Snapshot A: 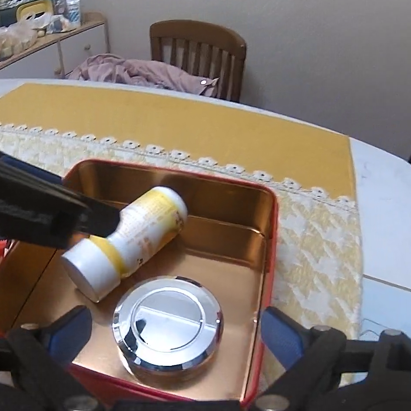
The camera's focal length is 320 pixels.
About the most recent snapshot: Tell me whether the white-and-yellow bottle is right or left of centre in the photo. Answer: Left.
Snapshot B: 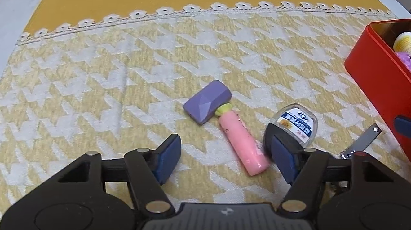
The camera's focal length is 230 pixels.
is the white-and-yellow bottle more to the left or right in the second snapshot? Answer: Right.
